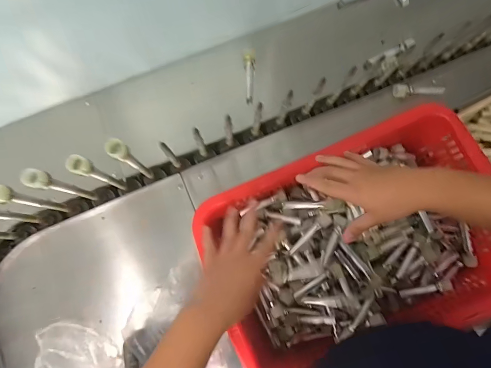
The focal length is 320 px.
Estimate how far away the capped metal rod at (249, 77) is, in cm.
63.6
